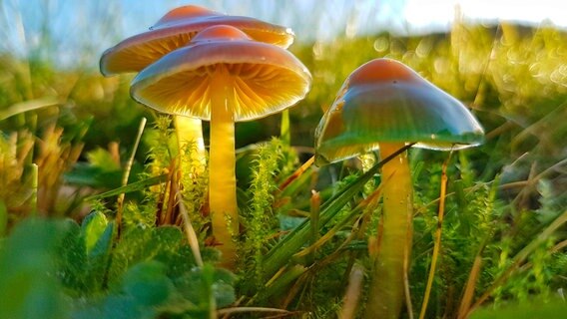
Measure the glossy mushroom cap located at 180,36 for me, longest side. Answer in centimetres. Tell me briefly. Approximately 3.0 cm.
Measure the yellow mushroom stem located at 223,165 for me, longest side. Answer in centimetres. Tell me briefly. Approximately 3.0 cm.
Measure the mushroom located at 223,102 for me, longest side. Answer in centimetres. Tell me briefly. Approximately 3.6 cm.
Determine the distance from the glossy mushroom cap located at 180,36 to the grass blade located at 324,217. Answer in centimetres. Tell me briefly. Around 4.4 cm.
For a two-finger grasp, how wide is the yellow mushroom stem located at 223,165 (centimetres)? Answer in a sentence. It measures about 0.4 cm.
5 cm: is the mushroom located at 223,102 wider than that? True or false? false
I'd like to know which is nearer the camera: the green mushroom cap located at 391,115 or the mushroom located at 223,102. Tell me briefly. Closer: the green mushroom cap
